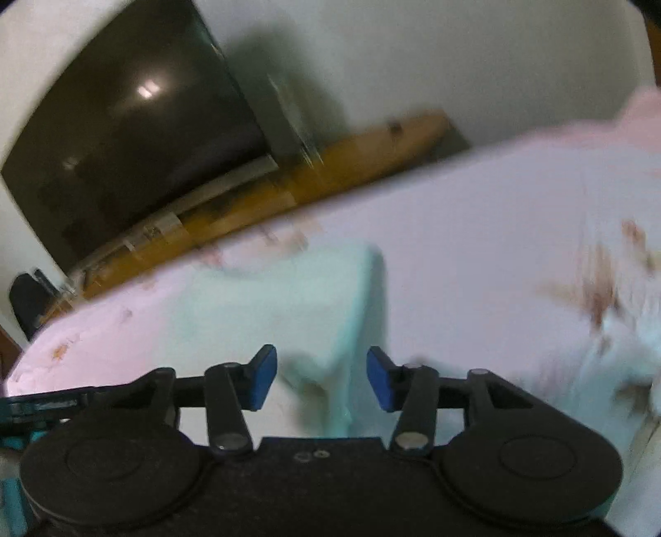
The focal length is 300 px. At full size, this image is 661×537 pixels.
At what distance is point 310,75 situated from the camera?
0.844 metres

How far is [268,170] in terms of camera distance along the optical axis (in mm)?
826

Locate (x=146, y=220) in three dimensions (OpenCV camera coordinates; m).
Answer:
(-0.622, -0.213, 0.927)

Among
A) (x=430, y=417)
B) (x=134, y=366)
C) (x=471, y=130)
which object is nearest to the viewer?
(x=430, y=417)

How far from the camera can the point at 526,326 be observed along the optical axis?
0.174 m

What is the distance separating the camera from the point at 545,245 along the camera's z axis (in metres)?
0.212

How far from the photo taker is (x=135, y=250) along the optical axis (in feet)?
3.291

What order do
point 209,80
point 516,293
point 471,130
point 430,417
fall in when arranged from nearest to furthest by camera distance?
point 430,417, point 516,293, point 209,80, point 471,130

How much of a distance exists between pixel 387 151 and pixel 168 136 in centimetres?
62.3

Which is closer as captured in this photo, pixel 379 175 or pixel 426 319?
pixel 426 319

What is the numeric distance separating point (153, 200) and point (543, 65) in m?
1.456

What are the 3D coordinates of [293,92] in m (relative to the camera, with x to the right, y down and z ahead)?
(-0.097, -0.578, 0.812)

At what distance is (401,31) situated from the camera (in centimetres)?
71.5

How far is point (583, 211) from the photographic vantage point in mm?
215

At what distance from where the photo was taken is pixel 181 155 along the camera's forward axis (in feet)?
2.570

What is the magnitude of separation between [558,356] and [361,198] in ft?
1.016

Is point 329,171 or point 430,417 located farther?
point 329,171

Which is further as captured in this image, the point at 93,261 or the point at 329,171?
the point at 93,261

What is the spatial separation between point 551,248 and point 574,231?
0.116 feet

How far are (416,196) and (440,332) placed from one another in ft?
0.662

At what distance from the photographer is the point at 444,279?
236 mm

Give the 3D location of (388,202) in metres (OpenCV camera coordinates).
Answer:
(0.076, -0.096, 0.359)

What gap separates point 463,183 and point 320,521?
0.371 meters
